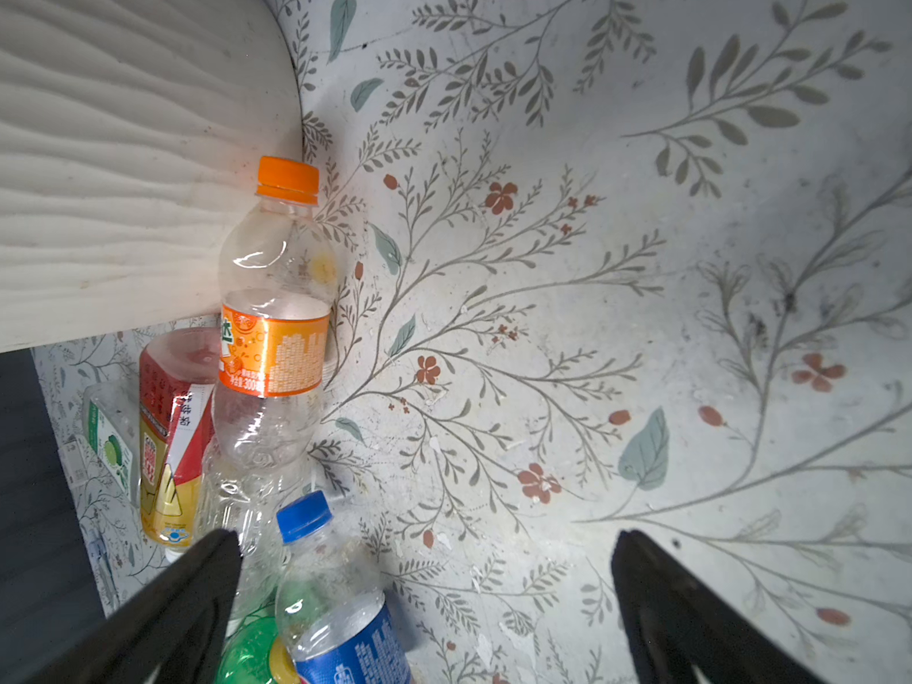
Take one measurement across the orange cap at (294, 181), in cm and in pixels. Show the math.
True span ≈ 2.9 cm
Edge pixels: (258, 174), (318, 186)
Apparent span = √((318 - 258)² + (186 - 174)²) = 61 px
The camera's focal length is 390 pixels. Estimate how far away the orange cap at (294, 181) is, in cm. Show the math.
Distance = focal length · true span / apparent span = 390 · 2.9 / 61 = 18.5 cm
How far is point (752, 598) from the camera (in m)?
0.144
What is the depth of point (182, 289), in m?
0.223
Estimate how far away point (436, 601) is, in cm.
22.8
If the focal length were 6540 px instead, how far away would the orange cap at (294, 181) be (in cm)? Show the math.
Distance = focal length · true span / apparent span = 6540 · 2.9 / 61 = 310.9 cm
